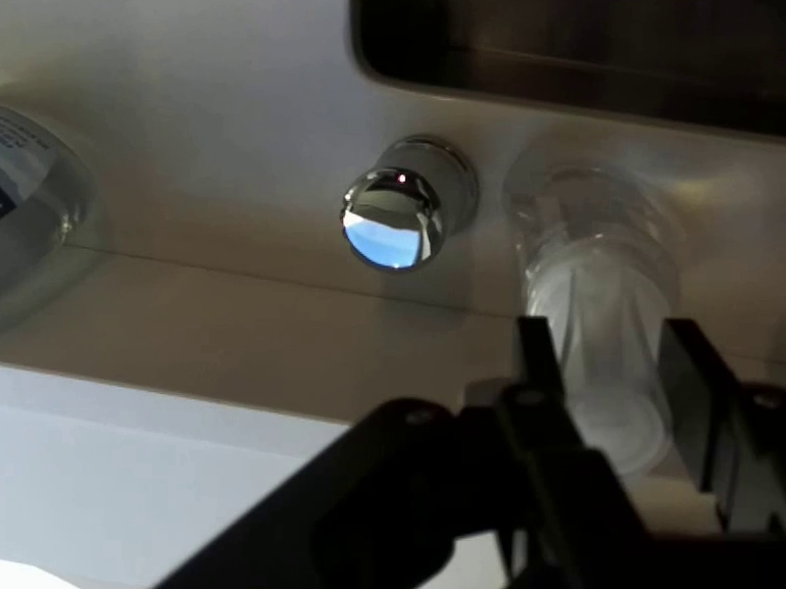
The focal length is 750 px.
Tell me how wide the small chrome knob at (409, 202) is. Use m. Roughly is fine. 0.04 m.
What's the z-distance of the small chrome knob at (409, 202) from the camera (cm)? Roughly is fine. 27 cm.
